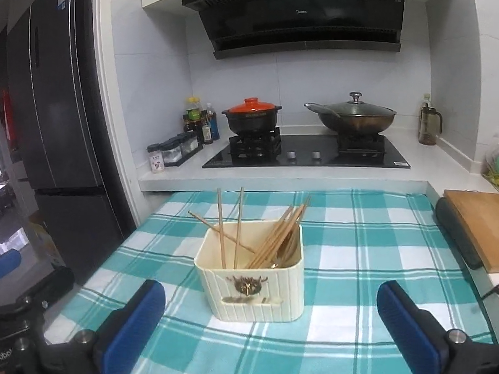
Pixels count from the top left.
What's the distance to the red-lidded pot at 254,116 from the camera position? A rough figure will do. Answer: 37 in or so.
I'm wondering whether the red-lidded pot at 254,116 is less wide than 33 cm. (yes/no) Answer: Yes.
